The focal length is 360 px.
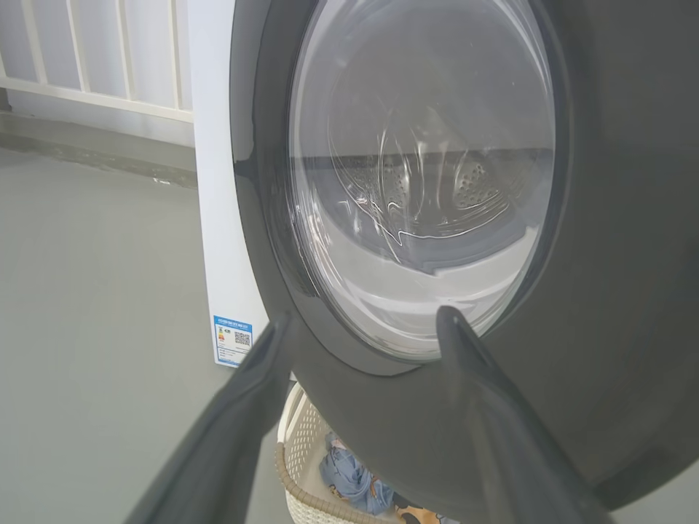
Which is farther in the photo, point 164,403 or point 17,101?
point 17,101

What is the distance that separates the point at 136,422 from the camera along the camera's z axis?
57.0cm

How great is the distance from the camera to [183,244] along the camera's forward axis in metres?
1.05

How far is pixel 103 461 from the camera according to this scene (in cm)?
51.2

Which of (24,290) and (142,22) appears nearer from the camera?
(24,290)

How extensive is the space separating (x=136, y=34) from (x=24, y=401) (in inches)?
49.43

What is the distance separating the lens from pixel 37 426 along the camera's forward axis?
543 millimetres

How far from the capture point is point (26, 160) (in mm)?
1404

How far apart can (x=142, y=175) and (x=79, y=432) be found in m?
1.12

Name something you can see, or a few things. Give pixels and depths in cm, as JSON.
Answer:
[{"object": "cream basket", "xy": [297, 445], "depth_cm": 47.9}, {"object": "blue energy label", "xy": [233, 338], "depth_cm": 62.0}, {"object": "white railing", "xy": [67, 93], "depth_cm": 142.1}, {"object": "light-blue printed clothes", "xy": [348, 480], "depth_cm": 46.5}]

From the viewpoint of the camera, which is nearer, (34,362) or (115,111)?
(34,362)

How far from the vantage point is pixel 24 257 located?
0.90 meters

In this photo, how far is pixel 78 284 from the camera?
840mm

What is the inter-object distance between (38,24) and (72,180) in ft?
1.88

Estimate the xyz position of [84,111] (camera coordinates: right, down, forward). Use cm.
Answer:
(-108.5, -61.6, 154.4)

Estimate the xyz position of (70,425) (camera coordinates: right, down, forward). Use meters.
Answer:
(-0.425, 0.249, 0.551)

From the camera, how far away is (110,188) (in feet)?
4.26

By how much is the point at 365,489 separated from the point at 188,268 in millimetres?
710
